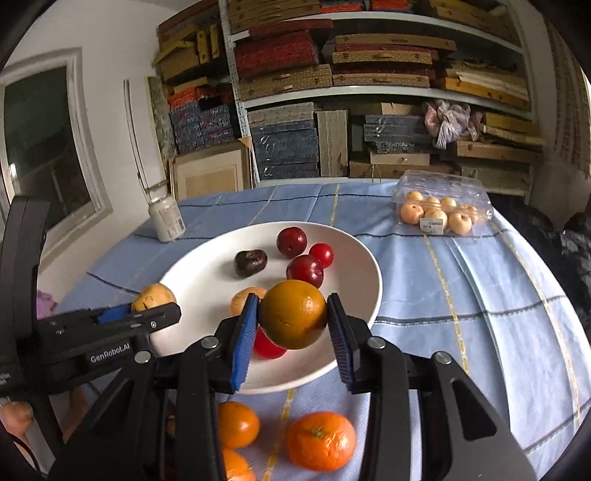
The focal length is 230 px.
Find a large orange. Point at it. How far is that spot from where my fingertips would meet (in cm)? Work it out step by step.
Where the fingertips would meet: pixel (293, 306), depth ≈ 12.9 cm
Large orange: pixel (292, 311), depth ≈ 10.3 cm
Forward = object depth - fingertip depth = 10.3 - 12.9 = -2.6 cm
Right of the fingertips ≈ -0.1 cm
Down from the fingertips ≈ -0.5 cm
Total distance = √(forward² + right² + down²) = √((-2.6)² + (-0.1)² + (-0.5)²) = 2.6 cm
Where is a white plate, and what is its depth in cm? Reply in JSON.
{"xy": [204, 281], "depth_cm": 28.4}
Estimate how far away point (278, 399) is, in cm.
15.2
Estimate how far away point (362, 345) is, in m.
0.07
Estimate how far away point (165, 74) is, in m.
1.10
